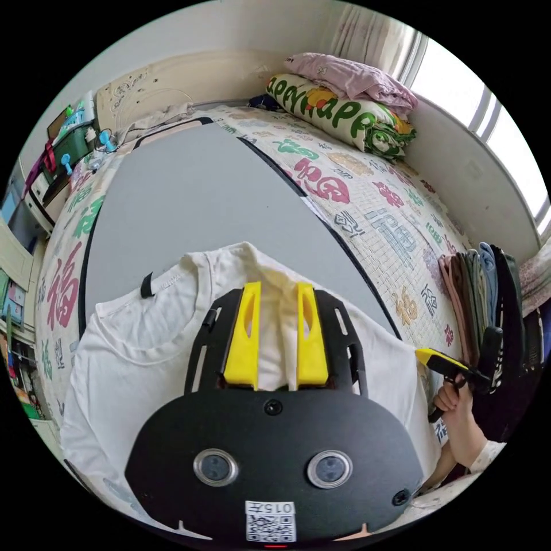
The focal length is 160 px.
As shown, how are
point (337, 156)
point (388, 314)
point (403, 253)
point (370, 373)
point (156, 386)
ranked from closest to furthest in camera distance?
point (156, 386) < point (370, 373) < point (388, 314) < point (403, 253) < point (337, 156)

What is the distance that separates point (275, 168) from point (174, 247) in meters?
0.357

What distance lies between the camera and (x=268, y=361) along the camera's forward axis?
206mm

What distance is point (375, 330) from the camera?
241 mm

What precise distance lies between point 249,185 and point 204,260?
0.236 m

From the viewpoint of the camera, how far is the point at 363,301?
25.9cm

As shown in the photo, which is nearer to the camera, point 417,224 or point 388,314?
point 388,314

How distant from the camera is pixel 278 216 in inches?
12.39

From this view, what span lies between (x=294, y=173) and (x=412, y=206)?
571mm

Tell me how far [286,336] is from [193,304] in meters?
0.145

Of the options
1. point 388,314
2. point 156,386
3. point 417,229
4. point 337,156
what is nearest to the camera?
point 156,386

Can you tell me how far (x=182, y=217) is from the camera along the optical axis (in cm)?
29.0

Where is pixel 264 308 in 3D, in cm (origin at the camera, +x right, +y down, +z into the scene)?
(-1.8, 3.9, 22.7)

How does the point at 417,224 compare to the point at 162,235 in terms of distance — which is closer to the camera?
the point at 162,235

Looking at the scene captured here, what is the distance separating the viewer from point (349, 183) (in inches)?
18.25

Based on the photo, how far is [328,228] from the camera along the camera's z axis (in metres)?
0.330

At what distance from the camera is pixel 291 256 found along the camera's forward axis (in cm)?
27.5

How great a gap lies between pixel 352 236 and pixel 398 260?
146 millimetres

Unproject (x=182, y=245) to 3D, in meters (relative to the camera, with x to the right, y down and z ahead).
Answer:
(-0.173, -0.065, 0.262)

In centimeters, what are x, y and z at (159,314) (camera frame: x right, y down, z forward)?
(-18.0, 5.1, 20.7)

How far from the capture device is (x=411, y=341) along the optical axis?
26.2 cm

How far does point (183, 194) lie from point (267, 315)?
0.346m

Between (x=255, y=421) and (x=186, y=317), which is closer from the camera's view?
(x=255, y=421)
